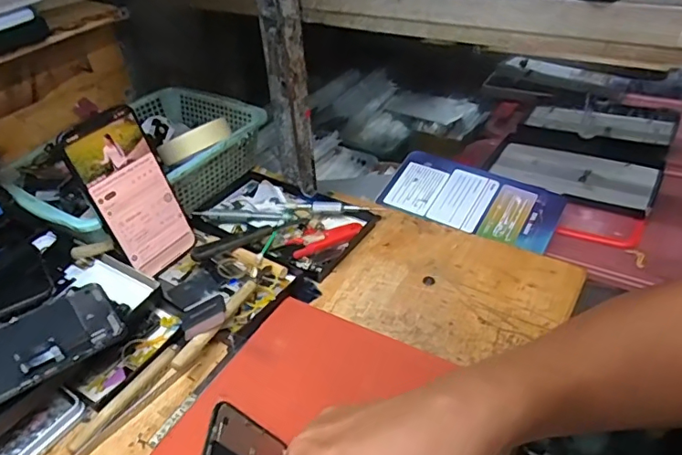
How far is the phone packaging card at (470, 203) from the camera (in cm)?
58.4
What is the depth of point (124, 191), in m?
0.50
